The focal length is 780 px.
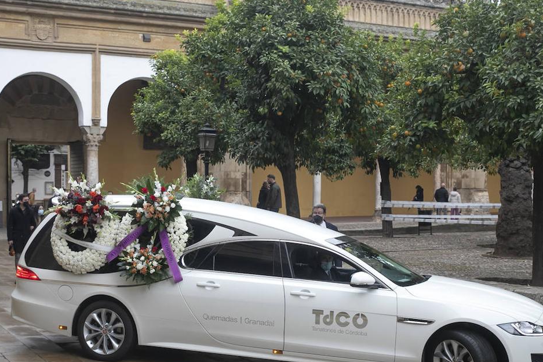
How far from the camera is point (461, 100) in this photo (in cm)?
1057

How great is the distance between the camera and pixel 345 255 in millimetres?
7063

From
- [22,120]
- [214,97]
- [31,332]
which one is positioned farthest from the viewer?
[22,120]

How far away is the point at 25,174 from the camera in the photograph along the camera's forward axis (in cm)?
5034

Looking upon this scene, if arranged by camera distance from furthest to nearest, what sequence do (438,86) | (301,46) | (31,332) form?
(301,46)
(438,86)
(31,332)

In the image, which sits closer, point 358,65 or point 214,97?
point 358,65

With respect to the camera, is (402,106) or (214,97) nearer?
(402,106)

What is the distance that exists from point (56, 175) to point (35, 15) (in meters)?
31.5

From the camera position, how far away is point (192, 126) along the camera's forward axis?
1782cm

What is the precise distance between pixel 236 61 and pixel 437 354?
8586 millimetres

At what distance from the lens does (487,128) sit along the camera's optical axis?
10202mm

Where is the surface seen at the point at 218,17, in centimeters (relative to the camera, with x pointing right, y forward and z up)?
(-114, 1694, 353)

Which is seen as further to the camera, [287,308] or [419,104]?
[419,104]

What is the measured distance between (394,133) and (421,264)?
12.8 feet

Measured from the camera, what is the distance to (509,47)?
999 centimetres

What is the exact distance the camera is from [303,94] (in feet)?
44.7

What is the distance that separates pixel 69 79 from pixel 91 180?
3248mm

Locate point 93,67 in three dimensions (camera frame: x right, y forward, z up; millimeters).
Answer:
(-5622, 24473, 3588)

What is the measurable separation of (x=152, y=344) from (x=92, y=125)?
1796 centimetres

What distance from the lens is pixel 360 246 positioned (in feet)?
25.0

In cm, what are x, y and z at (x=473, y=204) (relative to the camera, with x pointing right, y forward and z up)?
(621, 2431, -72)

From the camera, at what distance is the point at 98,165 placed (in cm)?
2977

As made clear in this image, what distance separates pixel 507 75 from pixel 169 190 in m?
4.59
